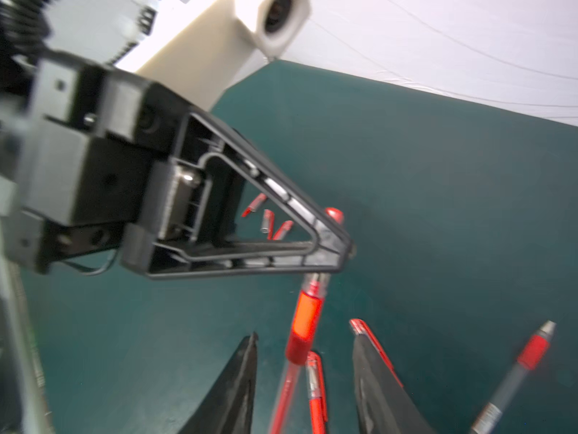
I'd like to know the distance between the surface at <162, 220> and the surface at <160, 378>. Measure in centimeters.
approx 23.0 cm
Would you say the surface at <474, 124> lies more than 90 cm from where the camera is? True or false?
false
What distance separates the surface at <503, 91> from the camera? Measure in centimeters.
I'd say 41.0 cm.
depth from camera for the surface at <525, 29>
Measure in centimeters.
Its depth is about 34.8 cm.
